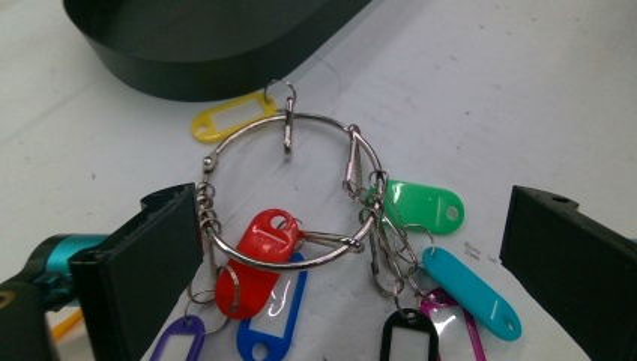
Prompt: Say the depth of the spot at column 143, row 20. (Unit: millimeters) A rough figure will do.
Response: ~217 mm

Prompt: Work out how far the spot at column 150, row 115 is from the camera's viewpoint. (Unit: millimeters) A rough figure will do.
Response: ~183 mm

Prompt: depth of the spot at column 304, row 199
(Unit: millimeters) A rough figure will do.
Response: ~162 mm

Prompt: From where this photo was taken, how far away is the spot at column 320, row 294 in millimeters? A rough figure will do.
Response: ~142 mm

Prompt: Q: distance between the spot at column 304, row 199 and the spot at column 141, row 313 in millimeters? A rough figure will do.
Response: ~104 mm

